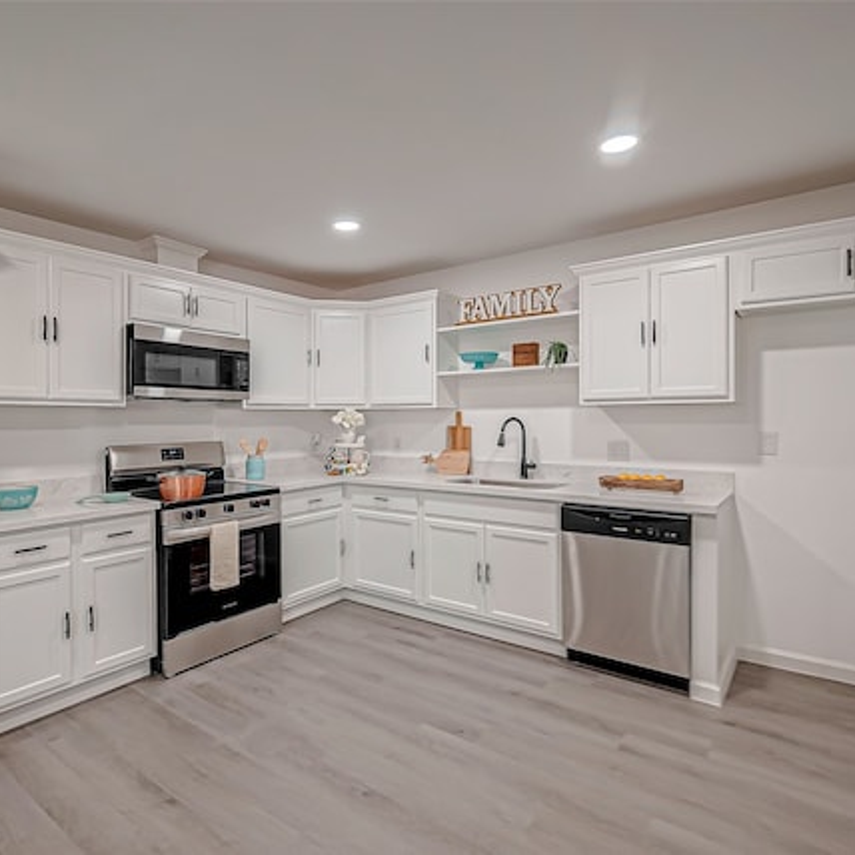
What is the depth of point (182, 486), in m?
3.391
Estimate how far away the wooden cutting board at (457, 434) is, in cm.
446.1
